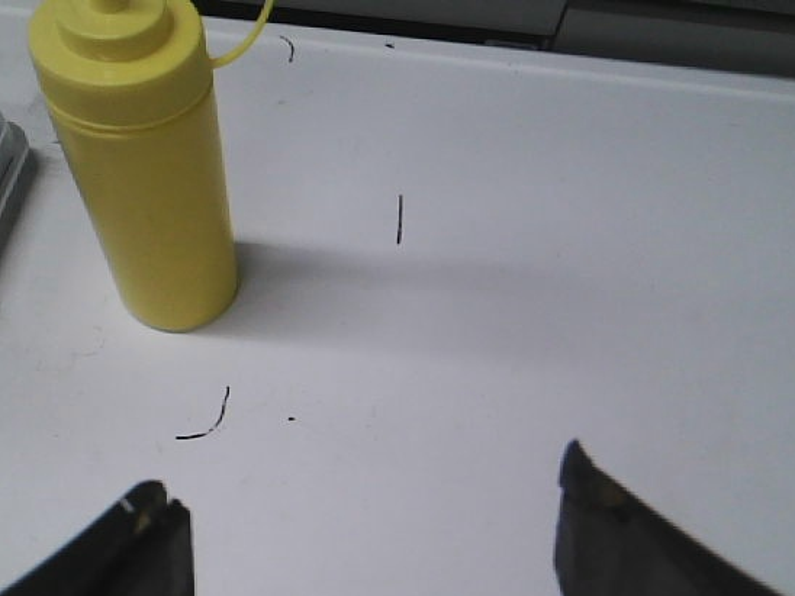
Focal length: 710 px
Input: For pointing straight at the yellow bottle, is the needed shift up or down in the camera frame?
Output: up
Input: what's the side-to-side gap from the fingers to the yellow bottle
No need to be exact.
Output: left by 8 centimeters
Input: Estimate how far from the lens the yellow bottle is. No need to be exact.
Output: about 24 centimeters
